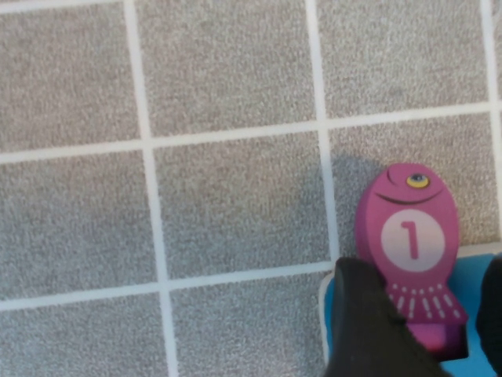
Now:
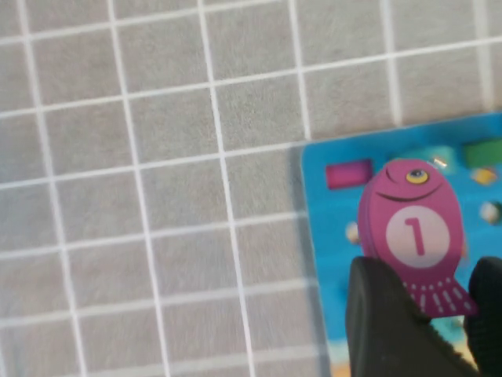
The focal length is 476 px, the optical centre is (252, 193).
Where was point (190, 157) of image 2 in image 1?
[98, 290]
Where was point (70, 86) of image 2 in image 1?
out of view
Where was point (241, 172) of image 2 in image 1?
[201, 321]
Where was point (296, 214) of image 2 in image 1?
out of view
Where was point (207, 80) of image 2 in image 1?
[136, 136]
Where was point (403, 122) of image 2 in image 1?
out of view
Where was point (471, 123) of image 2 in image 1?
out of view
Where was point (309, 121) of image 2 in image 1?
[340, 225]
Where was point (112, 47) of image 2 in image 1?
out of view
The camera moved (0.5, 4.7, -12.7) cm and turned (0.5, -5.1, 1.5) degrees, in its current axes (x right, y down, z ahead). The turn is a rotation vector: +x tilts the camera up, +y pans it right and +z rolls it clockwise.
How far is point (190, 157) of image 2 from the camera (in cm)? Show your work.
Match in image 1: (98, 290)
Lens distortion: small
Corrected for the turn = (98, 290) rotated by (-0.5, 5.1, -1.5) degrees = (146, 295)
Shift in y = 295 − 157 = 138 px
Pixels from centre = 295 − 193 = 102 px
Depth = (focal length × move down − pixels from centre × move ahead) ÷ shift = (476 × 4.7 − 102 × (-12.7)) ÷ 138 = (2237.2 − (-1295.4)) ÷ 138 = 3532.6 ÷ 138 = 25.6 cm
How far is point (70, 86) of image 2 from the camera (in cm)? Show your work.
Match in image 1: out of view, so can't triangulate
Depth ≈ 25.8 cm
